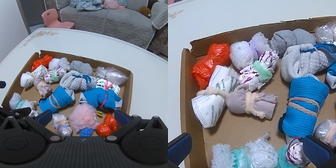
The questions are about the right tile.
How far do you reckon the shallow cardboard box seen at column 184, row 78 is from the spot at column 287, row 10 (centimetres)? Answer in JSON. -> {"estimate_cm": 26.4}
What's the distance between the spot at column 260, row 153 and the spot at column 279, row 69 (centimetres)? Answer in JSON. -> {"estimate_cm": 13.6}
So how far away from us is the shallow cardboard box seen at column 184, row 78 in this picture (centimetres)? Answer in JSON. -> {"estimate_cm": 23.1}
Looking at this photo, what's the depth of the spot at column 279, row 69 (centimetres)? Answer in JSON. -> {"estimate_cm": 27.2}
